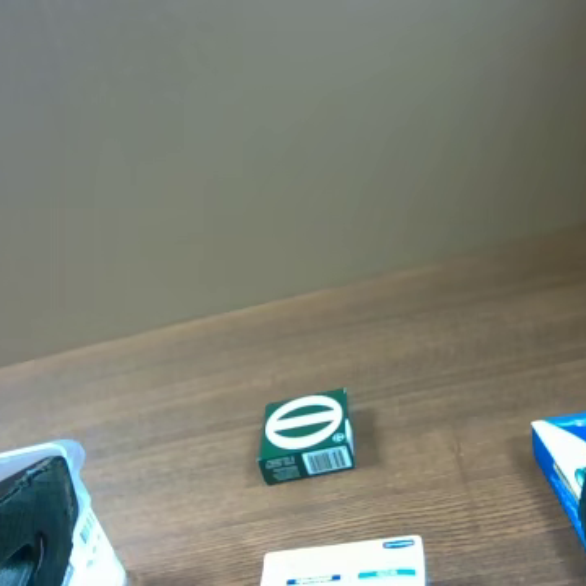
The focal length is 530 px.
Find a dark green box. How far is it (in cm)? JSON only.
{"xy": [305, 433], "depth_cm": 37.3}
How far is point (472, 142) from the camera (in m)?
0.582
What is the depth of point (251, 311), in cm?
63.9
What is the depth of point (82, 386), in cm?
56.9
